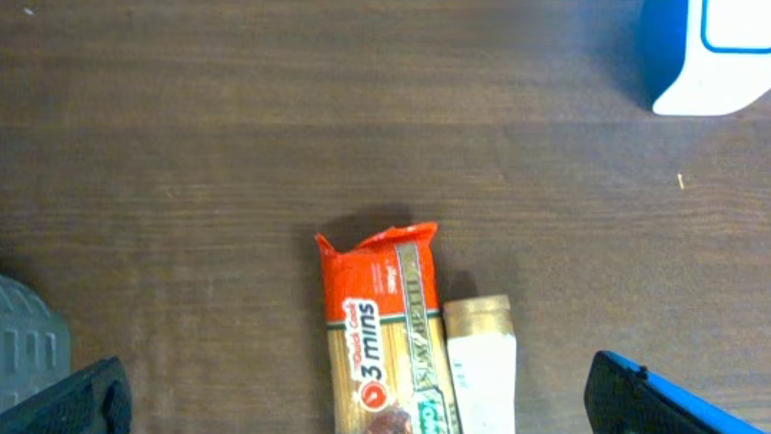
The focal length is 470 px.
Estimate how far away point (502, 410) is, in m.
0.32
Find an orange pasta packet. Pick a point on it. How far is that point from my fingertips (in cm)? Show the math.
Where the fingertips would meet: pixel (357, 380), depth: about 9.5 cm
Orange pasta packet: pixel (396, 416), depth: about 31.2 cm
Forward = object depth - fingertip depth = 31.2 - 9.5 = 21.7 cm
Right of the fingertips: about 2.4 cm
Down from the fingertips: about 10.1 cm
Total distance = sqrt(forward^2 + right^2 + down^2) = sqrt(21.7^2 + 2.4^2 + 10.1^2) = 24.1 cm
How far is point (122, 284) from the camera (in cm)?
35.5
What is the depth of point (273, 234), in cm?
37.3
